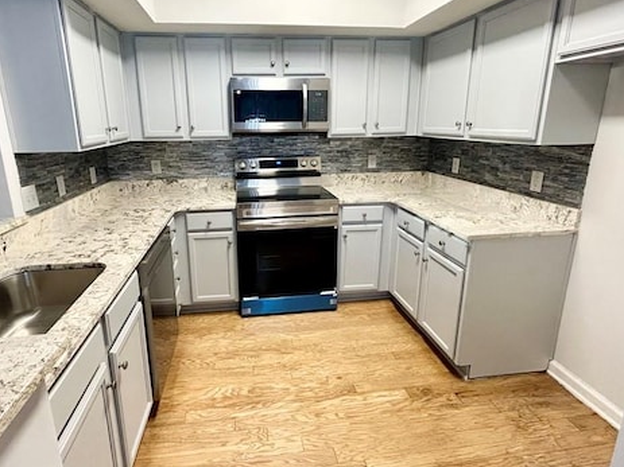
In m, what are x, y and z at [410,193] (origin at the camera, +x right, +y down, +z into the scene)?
(0.87, -0.39, 3.15)

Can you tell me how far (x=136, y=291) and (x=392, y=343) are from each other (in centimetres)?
183

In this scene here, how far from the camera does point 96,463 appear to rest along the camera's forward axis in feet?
3.80

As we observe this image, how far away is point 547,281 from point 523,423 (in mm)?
792

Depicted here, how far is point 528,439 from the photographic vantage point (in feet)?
6.25

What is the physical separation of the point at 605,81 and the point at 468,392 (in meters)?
1.87

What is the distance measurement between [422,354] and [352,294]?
0.78 metres

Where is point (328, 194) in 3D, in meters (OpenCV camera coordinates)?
(0.12, -0.35, 2.85)

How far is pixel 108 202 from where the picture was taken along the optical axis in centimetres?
268

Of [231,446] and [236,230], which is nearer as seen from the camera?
[231,446]

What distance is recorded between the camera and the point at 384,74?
2889 millimetres

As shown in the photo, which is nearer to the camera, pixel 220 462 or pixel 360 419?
pixel 220 462

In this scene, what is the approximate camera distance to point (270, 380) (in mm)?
2159

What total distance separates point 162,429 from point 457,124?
270 cm

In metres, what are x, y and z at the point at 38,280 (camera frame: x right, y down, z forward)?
(-1.24, 0.21, 1.41)

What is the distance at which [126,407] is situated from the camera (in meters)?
1.43

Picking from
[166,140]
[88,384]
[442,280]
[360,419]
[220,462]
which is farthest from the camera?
[166,140]

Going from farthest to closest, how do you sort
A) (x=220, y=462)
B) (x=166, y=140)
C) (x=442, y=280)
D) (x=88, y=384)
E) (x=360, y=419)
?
(x=166, y=140)
(x=442, y=280)
(x=360, y=419)
(x=220, y=462)
(x=88, y=384)

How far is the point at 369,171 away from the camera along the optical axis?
3.34 m

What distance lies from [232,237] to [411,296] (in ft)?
4.82

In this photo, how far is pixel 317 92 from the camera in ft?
8.73

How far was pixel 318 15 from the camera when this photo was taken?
241cm

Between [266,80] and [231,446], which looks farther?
[266,80]
